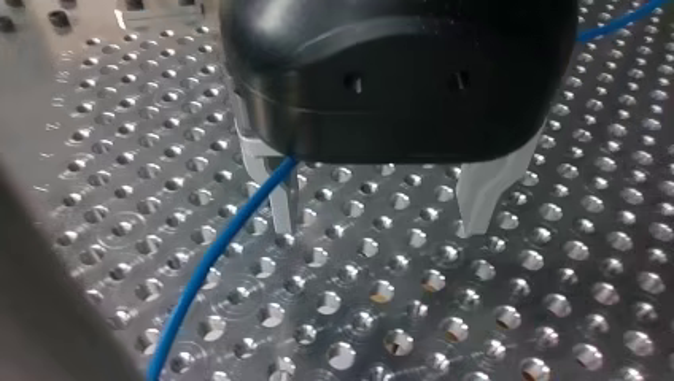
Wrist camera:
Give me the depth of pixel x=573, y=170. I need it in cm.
22.0 cm
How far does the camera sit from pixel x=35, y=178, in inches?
8.0 in
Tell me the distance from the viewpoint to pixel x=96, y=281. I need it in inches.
6.8 in
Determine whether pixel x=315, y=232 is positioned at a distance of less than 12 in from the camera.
Yep
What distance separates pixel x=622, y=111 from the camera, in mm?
249 mm
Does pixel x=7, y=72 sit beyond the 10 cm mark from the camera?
Yep
